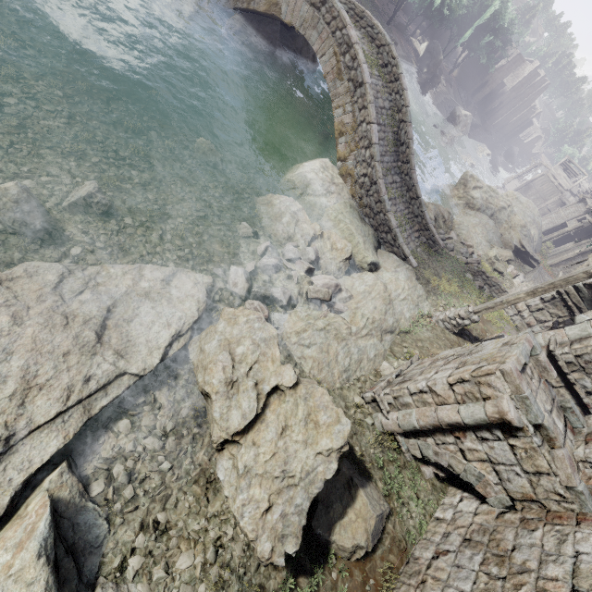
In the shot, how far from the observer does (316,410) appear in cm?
500

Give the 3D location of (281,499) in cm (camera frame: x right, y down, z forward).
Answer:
(-21, 301, 437)

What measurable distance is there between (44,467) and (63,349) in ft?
5.86

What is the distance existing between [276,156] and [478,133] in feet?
241

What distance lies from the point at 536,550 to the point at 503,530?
2.05 feet

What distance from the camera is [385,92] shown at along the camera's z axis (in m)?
13.7

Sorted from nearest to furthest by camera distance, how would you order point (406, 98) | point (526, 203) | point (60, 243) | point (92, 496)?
point (92, 496) < point (60, 243) < point (406, 98) < point (526, 203)

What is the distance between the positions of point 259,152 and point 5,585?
45.0ft

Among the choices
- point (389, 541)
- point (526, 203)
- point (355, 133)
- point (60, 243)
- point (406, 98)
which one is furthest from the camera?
point (526, 203)

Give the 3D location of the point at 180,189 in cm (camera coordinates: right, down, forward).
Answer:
(-370, -343, 951)

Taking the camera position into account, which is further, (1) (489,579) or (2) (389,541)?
(2) (389,541)

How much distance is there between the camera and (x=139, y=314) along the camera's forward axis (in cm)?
623

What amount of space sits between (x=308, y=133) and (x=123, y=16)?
29.8ft

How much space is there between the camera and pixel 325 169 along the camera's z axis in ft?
42.8

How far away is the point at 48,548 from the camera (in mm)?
3654

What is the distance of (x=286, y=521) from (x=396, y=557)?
10.4 feet

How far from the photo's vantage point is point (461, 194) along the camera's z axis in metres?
25.0

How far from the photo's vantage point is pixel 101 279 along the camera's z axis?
632 cm

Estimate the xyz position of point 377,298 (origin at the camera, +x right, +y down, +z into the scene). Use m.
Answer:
(2.92, 0.08, 10.55)

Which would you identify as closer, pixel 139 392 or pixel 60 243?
pixel 139 392

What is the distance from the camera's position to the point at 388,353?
31.9 feet

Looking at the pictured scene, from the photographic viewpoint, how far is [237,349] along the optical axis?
18.5ft

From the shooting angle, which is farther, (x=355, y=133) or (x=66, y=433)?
(x=355, y=133)
